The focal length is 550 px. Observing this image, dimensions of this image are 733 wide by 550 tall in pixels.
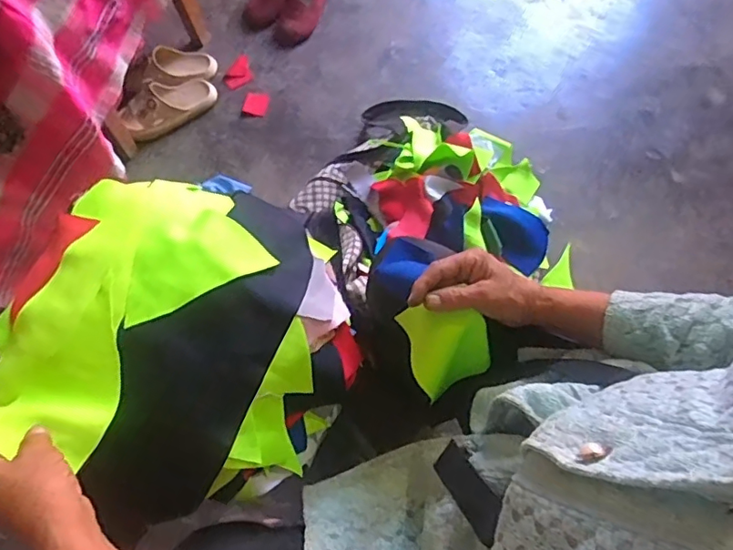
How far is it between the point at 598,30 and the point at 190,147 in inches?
39.62

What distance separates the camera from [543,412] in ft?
1.453

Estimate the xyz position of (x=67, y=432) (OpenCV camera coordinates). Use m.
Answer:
(-0.244, 0.129, 0.455)

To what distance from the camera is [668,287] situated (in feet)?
3.383

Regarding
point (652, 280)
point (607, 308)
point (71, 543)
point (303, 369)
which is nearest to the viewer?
point (71, 543)

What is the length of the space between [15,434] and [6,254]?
58.5 cm

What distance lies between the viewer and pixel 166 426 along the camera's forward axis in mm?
502

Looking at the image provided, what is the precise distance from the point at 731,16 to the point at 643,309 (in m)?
1.307

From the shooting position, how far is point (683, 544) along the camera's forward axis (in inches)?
8.88

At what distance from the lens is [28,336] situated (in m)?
0.509

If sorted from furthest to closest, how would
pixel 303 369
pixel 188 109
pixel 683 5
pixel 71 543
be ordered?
pixel 683 5
pixel 188 109
pixel 303 369
pixel 71 543

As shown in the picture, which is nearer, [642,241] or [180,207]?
[180,207]

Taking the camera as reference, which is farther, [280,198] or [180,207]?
[280,198]

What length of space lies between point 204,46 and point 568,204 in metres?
0.947

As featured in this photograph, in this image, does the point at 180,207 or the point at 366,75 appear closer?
the point at 180,207

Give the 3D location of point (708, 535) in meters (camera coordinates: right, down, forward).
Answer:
(0.136, 0.104, 0.217)

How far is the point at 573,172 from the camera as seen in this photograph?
114.6cm

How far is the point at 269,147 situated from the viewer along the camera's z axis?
4.012ft

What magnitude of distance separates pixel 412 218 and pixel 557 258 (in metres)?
0.301

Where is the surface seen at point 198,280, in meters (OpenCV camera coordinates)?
(-0.158, 0.005, 0.524)

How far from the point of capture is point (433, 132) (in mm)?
1140

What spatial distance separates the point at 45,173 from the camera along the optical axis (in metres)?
0.890

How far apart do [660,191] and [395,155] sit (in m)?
0.554
